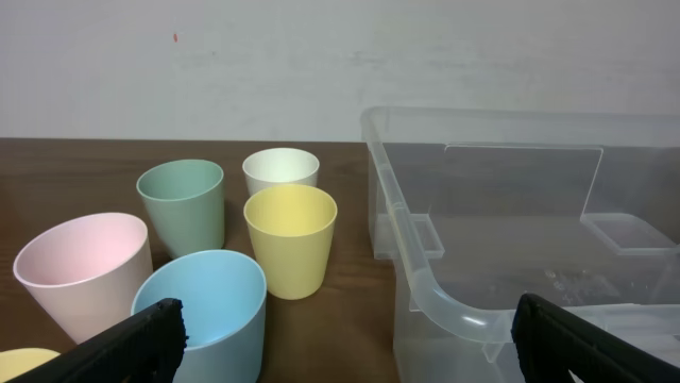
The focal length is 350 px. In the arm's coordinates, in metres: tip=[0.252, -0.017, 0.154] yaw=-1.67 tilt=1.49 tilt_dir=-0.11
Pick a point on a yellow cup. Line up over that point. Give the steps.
Yellow cup: pixel (289, 211)
Where the gripper would land: below the image
Offset right in the image ≈ -0.042 m
Offset up in the image ≈ 0.208 m
Image right, in the arm's axes = (cos(yaw), sin(yaw)) = (cos(-1.67), sin(-1.67)) = (-0.099, -0.995)
Image up, in the arm's axes = (-sin(yaw), cos(yaw)) = (0.995, -0.099)
Move = offset right * image right + offset up * image up = -0.042 * (-0.099, -0.995) + 0.208 * (0.995, -0.099) = (0.211, 0.021) m
Target = tip + move = (0.252, -0.017) + (0.211, 0.021) = (0.463, 0.004) m
Distance to move = sqrt(0.211^2 + 0.021^2) = 0.212 m
Lined up to begin with (within 0.02 m)? 0.212 >= 0.02, so no
